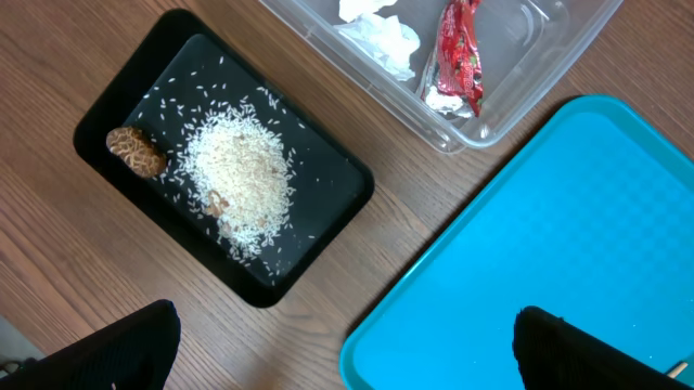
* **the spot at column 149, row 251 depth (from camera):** 40 cm
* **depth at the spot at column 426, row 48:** 36 cm
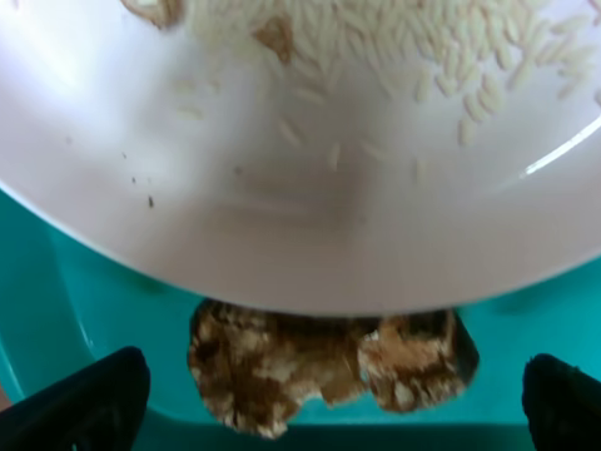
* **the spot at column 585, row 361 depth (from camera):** 11 cm
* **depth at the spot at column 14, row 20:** 9 cm
